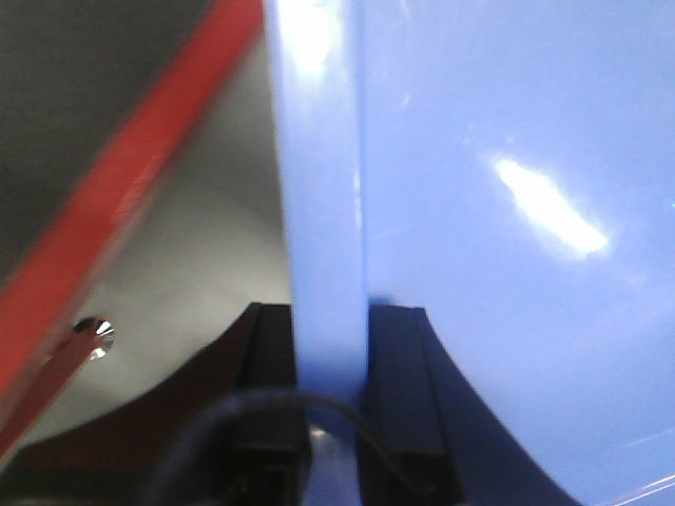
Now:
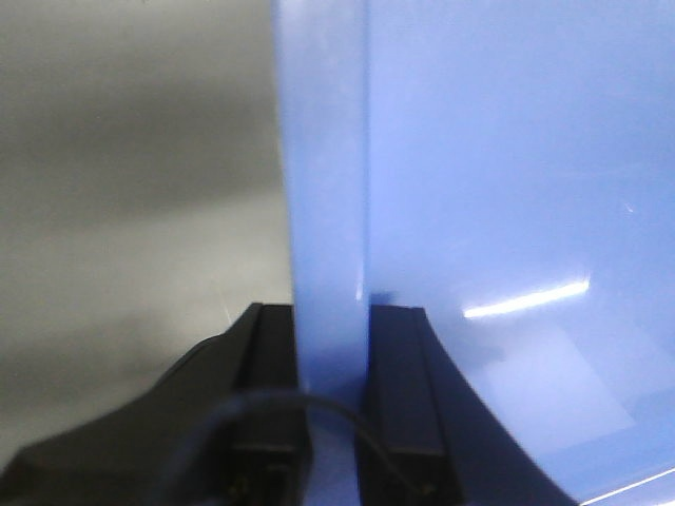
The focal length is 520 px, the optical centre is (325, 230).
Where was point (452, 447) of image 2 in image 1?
on the gripper
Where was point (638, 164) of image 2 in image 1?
[643, 173]
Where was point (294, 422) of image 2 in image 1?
on the gripper
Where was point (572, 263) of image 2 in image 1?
[577, 271]
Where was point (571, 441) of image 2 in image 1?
[575, 448]
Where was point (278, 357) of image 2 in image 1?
on the gripper
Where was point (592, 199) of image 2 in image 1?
[597, 208]
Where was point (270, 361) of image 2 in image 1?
on the gripper
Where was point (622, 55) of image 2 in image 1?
[627, 65]
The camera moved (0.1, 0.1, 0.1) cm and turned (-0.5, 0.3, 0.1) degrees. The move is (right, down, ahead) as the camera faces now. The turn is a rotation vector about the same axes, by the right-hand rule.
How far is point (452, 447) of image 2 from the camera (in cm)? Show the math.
Match in image 1: it moves with the camera, so can't triangulate
Depth by eye ≈ 6.7 cm
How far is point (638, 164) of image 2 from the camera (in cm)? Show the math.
Match in image 1: (643, 173)
Lens distortion: small
Without the rotation = (643, 173) rotated by (0.5, -0.3, -0.1) degrees = (639, 168)
Shift in y = 168 − 164 = 4 px, too small to triangulate
Depth by eye ≈ 15.5 cm
